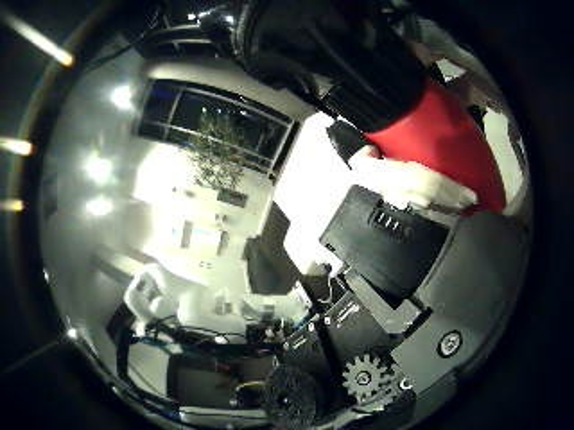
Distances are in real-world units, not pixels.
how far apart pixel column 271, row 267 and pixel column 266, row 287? 0.41 meters
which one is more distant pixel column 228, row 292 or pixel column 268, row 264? pixel column 268, row 264
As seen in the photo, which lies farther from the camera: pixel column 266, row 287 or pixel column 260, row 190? pixel column 260, row 190
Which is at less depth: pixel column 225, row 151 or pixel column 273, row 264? pixel column 225, row 151
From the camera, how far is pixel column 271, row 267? 2.49 meters
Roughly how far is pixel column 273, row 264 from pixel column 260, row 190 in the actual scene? 1.85 meters
